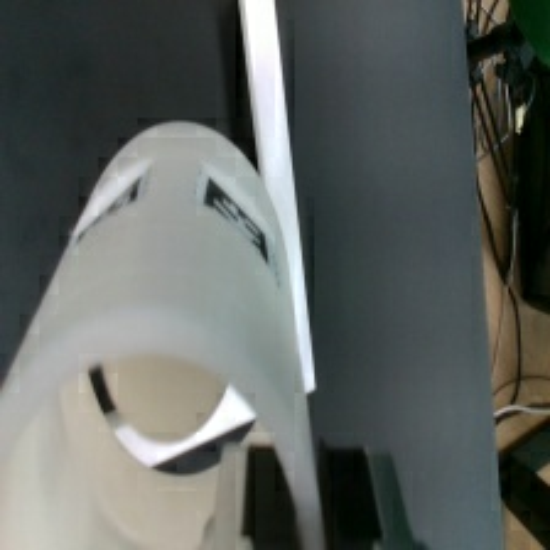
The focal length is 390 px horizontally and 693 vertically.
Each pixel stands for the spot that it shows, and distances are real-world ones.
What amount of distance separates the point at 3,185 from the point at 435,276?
344 millimetres

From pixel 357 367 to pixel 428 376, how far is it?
0.220 feet

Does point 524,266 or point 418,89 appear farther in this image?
point 524,266

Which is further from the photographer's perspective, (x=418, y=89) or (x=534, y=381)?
(x=534, y=381)

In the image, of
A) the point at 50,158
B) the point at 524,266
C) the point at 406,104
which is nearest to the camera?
the point at 50,158

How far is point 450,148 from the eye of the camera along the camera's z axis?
33.7 centimetres

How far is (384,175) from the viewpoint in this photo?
0.33 m

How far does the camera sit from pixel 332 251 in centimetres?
32.4

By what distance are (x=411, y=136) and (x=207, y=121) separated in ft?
0.56

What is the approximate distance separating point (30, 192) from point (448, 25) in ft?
1.11

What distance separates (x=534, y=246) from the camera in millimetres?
1183

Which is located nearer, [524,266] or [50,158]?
[50,158]

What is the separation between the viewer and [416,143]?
33.2cm

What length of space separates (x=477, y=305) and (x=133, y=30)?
0.32m

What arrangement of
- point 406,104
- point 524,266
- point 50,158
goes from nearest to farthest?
point 50,158, point 406,104, point 524,266

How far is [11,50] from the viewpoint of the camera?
10.83 inches

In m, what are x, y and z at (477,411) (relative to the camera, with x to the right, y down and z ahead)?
(0.182, 0.072, 0.356)

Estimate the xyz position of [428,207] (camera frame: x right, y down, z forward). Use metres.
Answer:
(0.130, -0.031, 0.337)

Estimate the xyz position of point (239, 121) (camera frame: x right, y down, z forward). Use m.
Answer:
(-0.031, -0.066, 0.305)

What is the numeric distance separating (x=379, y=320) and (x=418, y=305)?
0.04 metres

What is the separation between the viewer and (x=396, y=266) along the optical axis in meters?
0.34

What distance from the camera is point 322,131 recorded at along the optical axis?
0.32 m

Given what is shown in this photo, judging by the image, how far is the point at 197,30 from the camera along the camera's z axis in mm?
296
